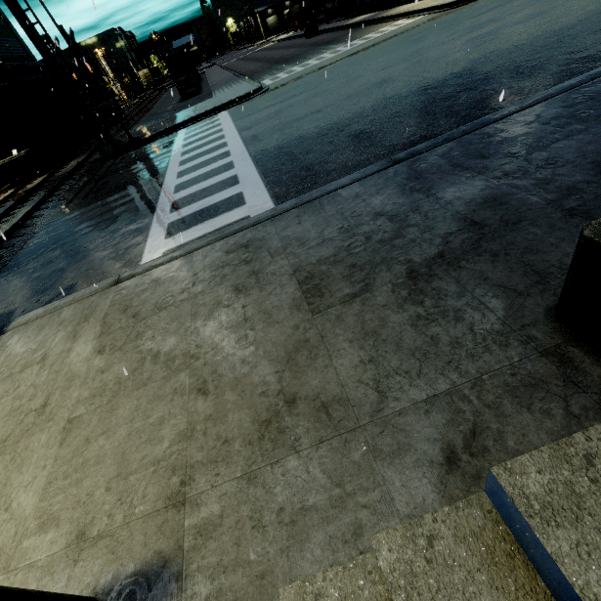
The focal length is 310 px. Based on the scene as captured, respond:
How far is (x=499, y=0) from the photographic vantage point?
1464cm

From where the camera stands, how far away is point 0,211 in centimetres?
1536

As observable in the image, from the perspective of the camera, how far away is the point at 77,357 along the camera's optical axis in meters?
3.98

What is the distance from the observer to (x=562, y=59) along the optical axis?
6.90 meters

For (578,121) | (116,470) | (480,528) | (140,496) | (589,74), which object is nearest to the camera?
(480,528)

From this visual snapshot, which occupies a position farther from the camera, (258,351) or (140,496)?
(258,351)

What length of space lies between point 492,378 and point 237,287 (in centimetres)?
288

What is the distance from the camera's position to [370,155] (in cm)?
637

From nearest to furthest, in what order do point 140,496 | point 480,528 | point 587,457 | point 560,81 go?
point 587,457 → point 480,528 → point 140,496 → point 560,81

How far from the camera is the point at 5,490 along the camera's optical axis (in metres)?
2.81

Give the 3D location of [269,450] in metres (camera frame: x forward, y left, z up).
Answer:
(2.32, 0.23, -1.12)

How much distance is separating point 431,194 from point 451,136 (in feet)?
5.97

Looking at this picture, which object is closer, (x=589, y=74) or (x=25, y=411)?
(x=25, y=411)

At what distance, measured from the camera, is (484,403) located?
210 cm

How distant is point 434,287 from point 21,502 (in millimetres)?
4131

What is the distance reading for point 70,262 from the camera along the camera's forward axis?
740cm

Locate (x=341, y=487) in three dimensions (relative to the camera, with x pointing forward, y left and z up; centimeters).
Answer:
(200, -26, -120)

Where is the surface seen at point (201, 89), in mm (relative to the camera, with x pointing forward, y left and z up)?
(35293, 11120, 23738)

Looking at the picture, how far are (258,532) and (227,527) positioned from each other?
229mm

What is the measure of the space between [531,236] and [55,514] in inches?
191

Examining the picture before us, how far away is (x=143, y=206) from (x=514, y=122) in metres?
8.70

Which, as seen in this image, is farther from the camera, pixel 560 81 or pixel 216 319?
pixel 560 81

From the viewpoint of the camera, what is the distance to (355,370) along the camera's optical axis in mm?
2583
